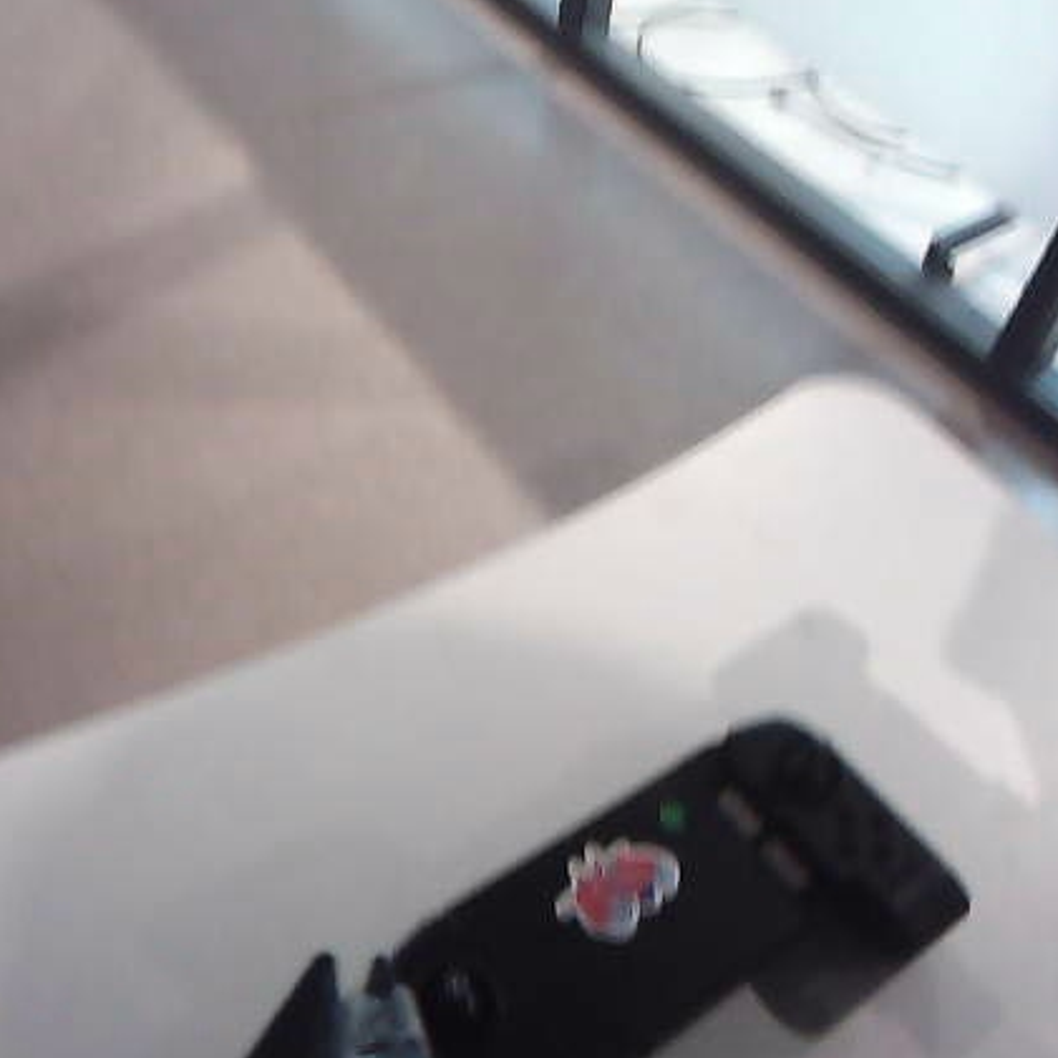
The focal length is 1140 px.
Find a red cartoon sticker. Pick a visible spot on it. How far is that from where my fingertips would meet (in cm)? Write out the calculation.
Where the fingertips would meet: pixel (346, 1000), depth ≈ 9.5 cm
Red cartoon sticker: pixel (623, 885), depth ≈ 44.3 cm
Forward = object depth - fingertip depth = 44.3 - 9.5 = 34.8 cm
Right of the fingertips ≈ 7.3 cm
Down from the fingertips ≈ 9.5 cm
Total distance = sqrt(forward^2 + right^2 + down^2) = sqrt(34.8^2 + 7.3^2 + 9.5^2) = 36.8 cm
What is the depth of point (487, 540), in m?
1.50
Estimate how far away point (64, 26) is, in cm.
224.2
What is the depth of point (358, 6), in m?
2.38
